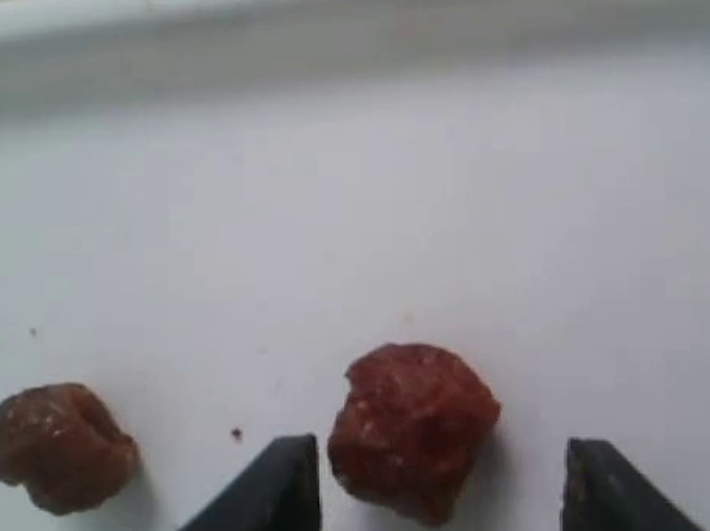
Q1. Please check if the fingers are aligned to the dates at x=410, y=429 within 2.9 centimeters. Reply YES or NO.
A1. YES.

